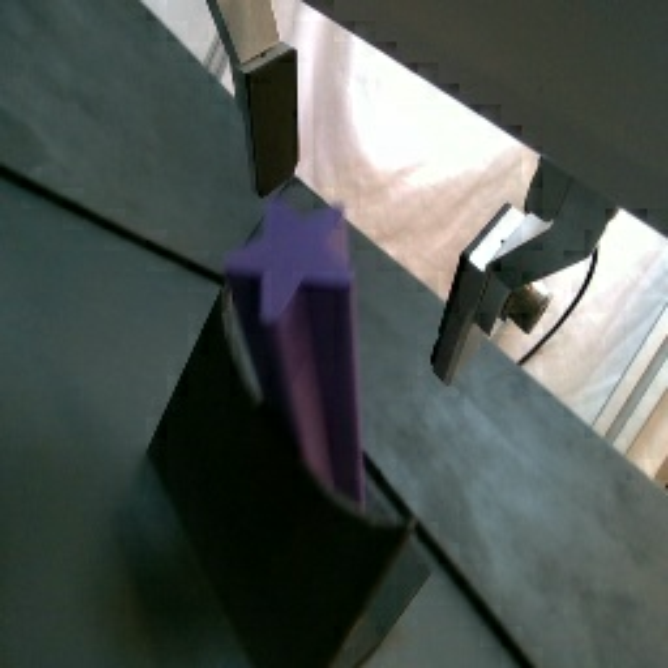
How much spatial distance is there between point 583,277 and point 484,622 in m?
0.383

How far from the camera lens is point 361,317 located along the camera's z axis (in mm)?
492

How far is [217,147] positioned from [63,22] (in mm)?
189

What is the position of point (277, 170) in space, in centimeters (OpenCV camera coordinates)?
(-1.7, -4.4, 14.4)

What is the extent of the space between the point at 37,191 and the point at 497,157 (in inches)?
21.51

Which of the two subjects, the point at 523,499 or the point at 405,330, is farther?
the point at 405,330

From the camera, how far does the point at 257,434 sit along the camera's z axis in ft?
0.570

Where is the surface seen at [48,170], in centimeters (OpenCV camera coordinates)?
(-24.2, -10.9, 35.3)

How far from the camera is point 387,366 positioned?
45.1cm

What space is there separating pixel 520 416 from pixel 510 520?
9.4 cm

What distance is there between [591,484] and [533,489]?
2.25 inches

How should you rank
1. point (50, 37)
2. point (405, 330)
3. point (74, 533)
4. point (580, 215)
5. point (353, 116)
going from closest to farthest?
point (580, 215) < point (74, 533) < point (50, 37) < point (405, 330) < point (353, 116)

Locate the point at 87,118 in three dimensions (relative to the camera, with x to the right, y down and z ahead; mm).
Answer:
(-227, -156, 385)

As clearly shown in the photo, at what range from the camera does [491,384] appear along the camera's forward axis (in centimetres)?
44.0

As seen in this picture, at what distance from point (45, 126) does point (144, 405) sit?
0.820 ft

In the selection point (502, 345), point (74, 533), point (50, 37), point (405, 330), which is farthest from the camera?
point (502, 345)

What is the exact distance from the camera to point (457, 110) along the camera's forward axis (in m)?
0.610

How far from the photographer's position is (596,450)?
40.0cm

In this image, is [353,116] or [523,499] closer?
[523,499]

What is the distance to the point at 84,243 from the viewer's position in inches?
13.54

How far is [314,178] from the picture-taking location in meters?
0.717

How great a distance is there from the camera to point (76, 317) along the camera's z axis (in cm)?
25.5

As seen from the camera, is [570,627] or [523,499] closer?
[570,627]
